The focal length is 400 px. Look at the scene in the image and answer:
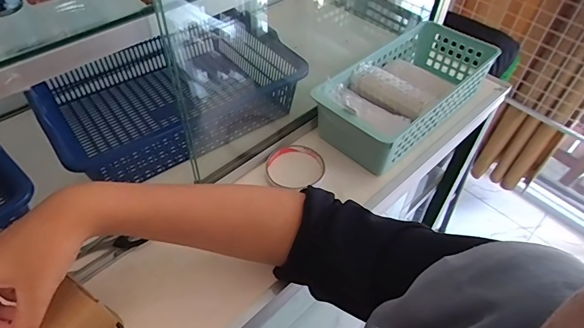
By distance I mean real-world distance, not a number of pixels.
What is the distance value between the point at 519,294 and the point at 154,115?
1.769 ft

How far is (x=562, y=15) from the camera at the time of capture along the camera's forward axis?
4.804 ft

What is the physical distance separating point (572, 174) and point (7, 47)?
256.2 centimetres

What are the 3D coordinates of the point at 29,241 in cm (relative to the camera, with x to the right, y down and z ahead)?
(-19.4, 5.7, 29.3)

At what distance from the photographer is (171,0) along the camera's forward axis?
4.087 feet

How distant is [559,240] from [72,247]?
214.1 centimetres

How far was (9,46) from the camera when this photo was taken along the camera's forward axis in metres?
0.34

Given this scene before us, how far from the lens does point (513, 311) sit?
0.24 metres

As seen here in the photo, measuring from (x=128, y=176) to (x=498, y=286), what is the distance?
44.9 centimetres

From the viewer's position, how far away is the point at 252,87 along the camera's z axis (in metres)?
0.66

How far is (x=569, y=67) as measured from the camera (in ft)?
4.83

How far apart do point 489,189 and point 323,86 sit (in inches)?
67.21

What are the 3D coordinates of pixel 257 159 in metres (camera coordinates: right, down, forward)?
(-0.048, -0.006, 0.557)

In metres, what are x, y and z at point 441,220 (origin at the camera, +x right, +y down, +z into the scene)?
(0.645, 0.244, 1.713)

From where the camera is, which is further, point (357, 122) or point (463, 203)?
point (463, 203)

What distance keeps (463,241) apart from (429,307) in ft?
0.27

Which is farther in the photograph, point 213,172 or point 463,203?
point 463,203

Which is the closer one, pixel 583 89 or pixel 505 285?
pixel 505 285

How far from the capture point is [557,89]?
1.53 m

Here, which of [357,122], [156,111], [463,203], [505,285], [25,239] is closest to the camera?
[505,285]

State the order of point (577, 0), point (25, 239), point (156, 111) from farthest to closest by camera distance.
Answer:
point (577, 0) > point (156, 111) > point (25, 239)

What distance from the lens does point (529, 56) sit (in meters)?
1.57

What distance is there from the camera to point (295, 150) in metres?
0.57
